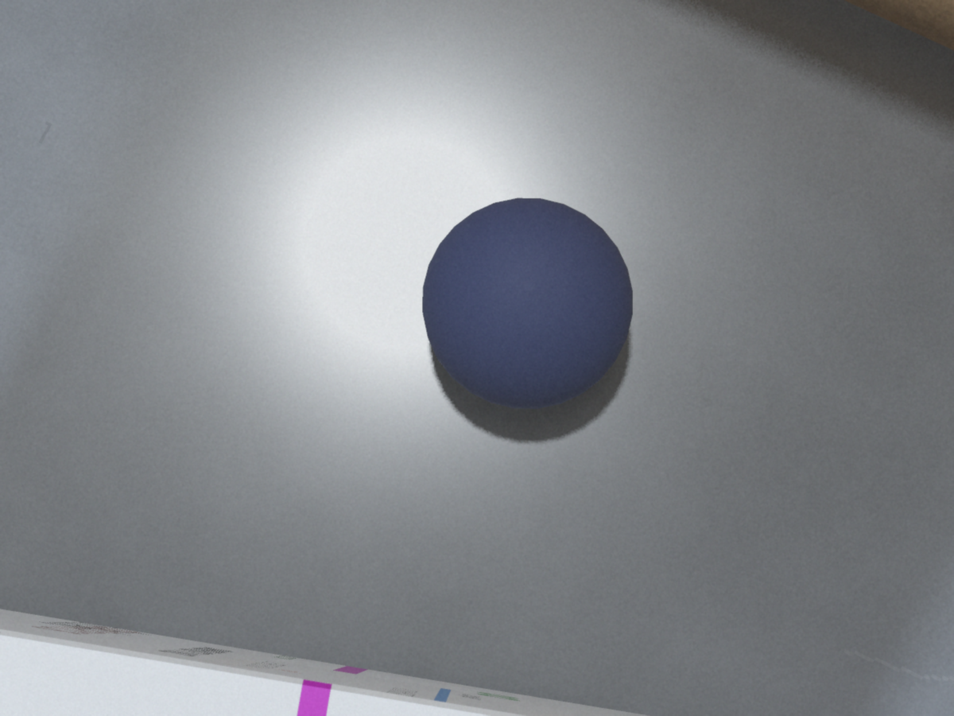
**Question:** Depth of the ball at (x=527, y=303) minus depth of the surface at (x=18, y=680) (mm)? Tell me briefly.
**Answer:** by 65 millimeters

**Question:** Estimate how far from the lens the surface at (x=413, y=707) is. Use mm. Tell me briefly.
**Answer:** The depth is 284 millimeters.

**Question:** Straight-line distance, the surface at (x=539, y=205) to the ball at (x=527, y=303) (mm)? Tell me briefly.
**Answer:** I'd say 21 millimeters.

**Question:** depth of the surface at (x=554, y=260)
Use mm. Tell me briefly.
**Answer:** Around 352 millimeters.

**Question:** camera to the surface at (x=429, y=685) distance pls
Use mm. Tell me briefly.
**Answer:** 347 millimeters from the camera.

